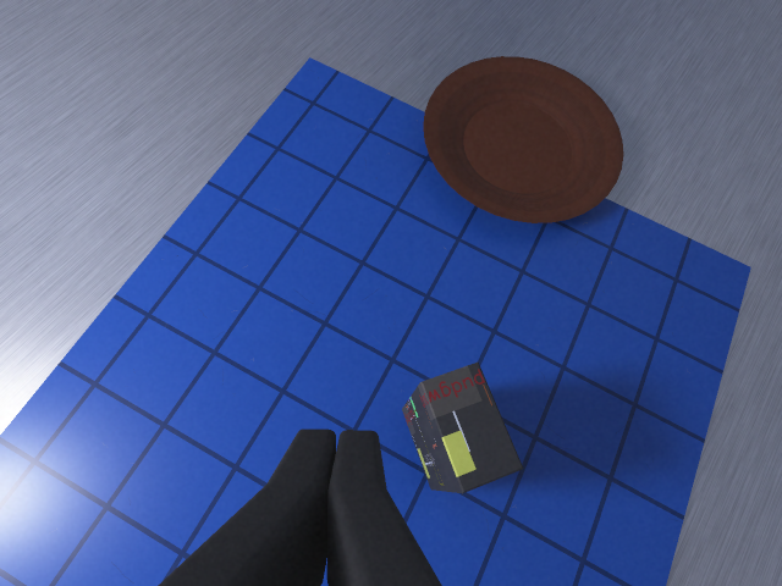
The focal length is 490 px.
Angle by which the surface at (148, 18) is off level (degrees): 0 degrees
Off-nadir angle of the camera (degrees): 21 degrees
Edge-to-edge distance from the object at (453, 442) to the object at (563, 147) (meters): 0.131 metres
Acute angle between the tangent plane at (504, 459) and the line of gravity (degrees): 90 degrees
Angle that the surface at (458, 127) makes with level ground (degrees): 26 degrees
